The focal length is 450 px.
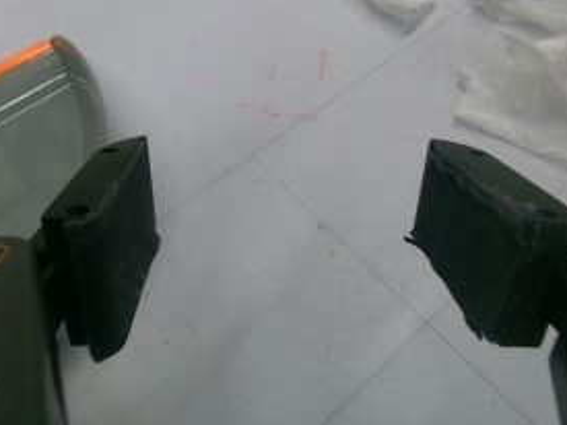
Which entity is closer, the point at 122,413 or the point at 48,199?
the point at 122,413

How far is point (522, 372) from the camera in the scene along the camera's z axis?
0.14m

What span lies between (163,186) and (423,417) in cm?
12.4

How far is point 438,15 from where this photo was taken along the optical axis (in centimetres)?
22.7

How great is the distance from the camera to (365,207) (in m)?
0.17

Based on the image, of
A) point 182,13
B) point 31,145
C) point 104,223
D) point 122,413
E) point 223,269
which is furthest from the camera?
point 182,13

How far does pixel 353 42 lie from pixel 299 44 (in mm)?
26

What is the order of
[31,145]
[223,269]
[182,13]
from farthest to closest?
[182,13]
[31,145]
[223,269]

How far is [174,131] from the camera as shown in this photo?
194 mm

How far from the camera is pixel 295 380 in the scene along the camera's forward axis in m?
0.14

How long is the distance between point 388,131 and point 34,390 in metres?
0.17

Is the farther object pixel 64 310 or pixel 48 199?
pixel 48 199

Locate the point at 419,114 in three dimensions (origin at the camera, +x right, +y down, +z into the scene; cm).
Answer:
(5.9, -4.2, 19.7)

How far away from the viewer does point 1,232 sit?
16.9 centimetres

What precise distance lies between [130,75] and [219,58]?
43 mm

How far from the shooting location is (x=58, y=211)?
0.252ft

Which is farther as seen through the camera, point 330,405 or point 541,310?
point 330,405

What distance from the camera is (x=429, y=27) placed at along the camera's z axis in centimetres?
22.3

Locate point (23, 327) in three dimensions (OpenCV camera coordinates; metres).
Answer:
(-0.036, 0.016, 0.060)

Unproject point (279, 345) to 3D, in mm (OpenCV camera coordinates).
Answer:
(-2, 44, 149)

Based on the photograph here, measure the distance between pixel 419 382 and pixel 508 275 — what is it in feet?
0.25

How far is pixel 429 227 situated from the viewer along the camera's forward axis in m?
0.11

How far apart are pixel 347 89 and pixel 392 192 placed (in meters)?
0.06
